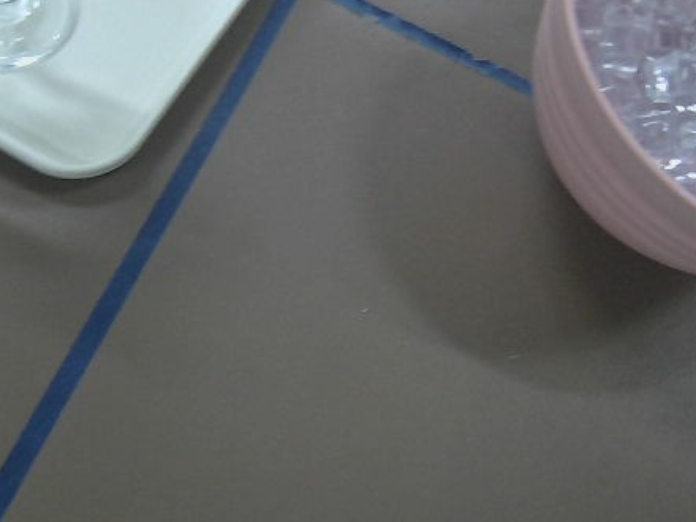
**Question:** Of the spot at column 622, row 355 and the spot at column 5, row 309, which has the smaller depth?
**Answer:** The spot at column 5, row 309.

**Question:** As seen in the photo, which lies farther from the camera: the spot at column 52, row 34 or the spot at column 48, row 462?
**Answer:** The spot at column 52, row 34.

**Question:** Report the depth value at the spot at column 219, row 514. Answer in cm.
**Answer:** Approx. 28.7 cm.

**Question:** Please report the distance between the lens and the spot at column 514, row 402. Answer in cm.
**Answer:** Approx. 33.2 cm.

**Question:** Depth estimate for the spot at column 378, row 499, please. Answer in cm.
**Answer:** Approx. 30.3 cm.

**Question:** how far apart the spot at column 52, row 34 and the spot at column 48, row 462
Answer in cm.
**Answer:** Approx. 19.6 cm.

